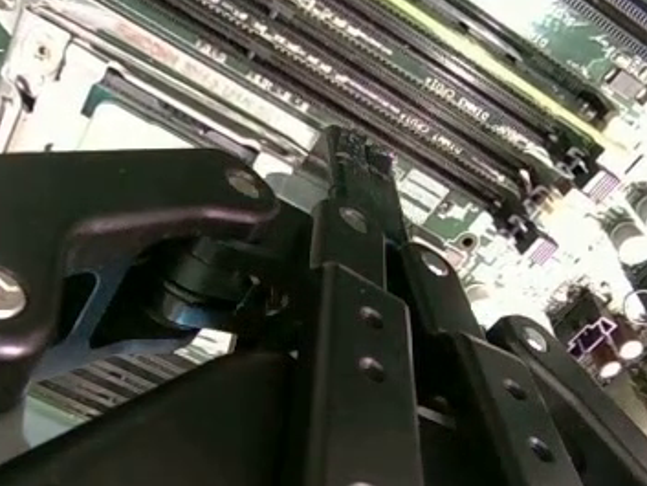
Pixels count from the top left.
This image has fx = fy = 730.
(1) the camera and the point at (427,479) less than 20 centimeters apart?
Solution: Yes
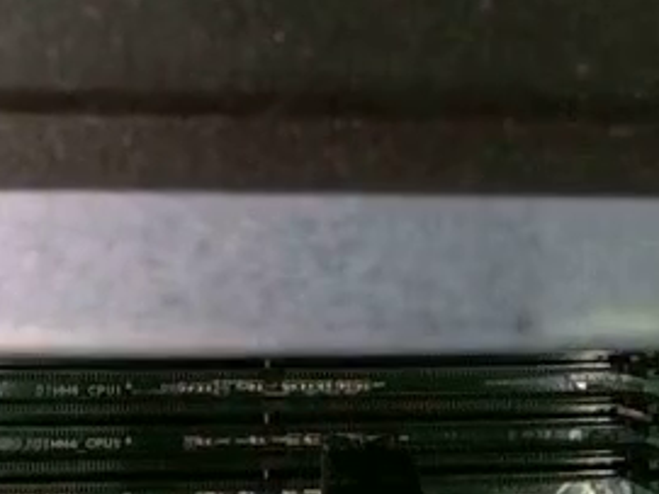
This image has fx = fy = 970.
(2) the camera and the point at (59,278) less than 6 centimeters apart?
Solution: Yes
